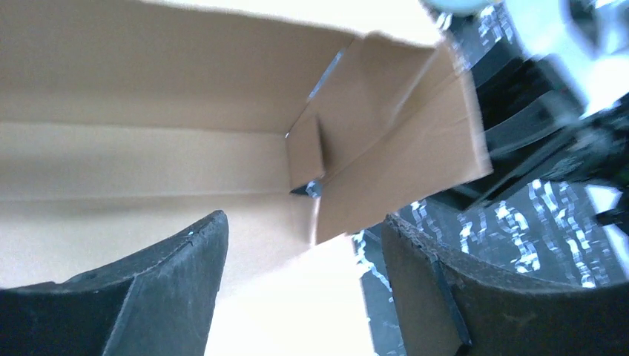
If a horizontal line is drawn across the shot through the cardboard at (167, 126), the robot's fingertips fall below it.
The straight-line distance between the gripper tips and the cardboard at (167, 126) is 0.188 meters.
